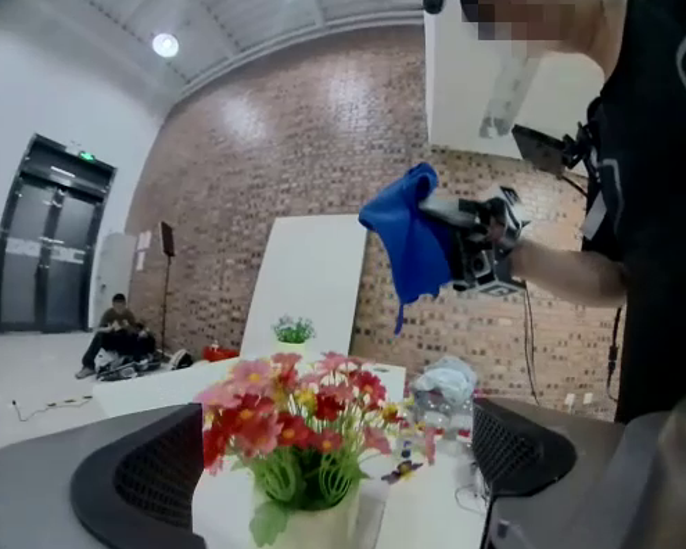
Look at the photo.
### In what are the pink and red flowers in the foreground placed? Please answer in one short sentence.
The pink and red flowers are in a pale pot.

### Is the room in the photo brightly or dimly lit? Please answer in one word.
Brightly

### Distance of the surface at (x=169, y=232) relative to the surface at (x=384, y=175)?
251 centimeters

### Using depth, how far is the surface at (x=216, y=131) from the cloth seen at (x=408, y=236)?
374 centimeters

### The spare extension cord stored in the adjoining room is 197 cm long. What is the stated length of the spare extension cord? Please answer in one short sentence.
The spare extension cord is 197 cm long.

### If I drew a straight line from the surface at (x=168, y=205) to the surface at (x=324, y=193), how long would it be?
256 centimeters

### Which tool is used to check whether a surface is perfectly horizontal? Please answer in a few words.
A spirit level

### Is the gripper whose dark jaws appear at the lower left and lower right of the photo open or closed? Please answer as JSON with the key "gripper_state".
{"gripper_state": "open"}

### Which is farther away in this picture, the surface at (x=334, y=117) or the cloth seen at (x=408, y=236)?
the surface at (x=334, y=117)

